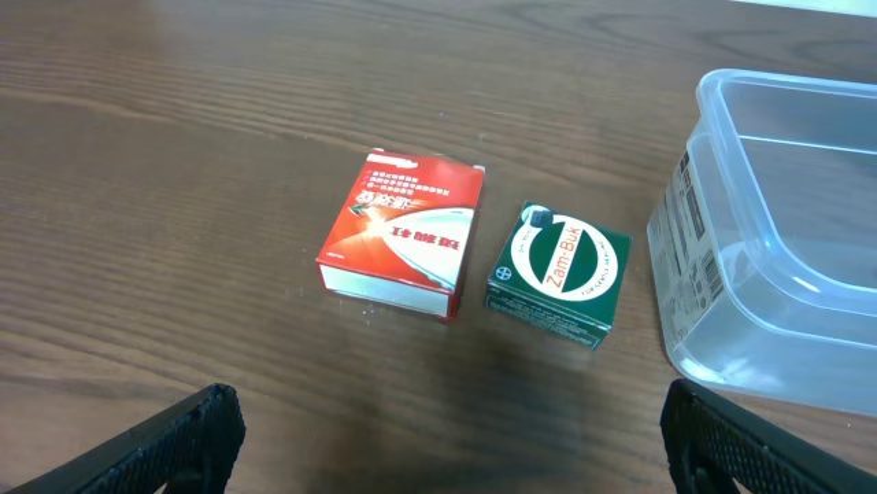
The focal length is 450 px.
What's the left/right, up/down, in/out move that gets the jaws onto the container at 762,224, in mm? Roughly is fine.
right: 112; up: 12; forward: 70
Do you know how far the fingertips are from the red box at 393,249, in mm? Roughly is fine. Leave out the unit.
137
State whether the dark green ointment box at 558,269 appears left or right of the gripper.
right
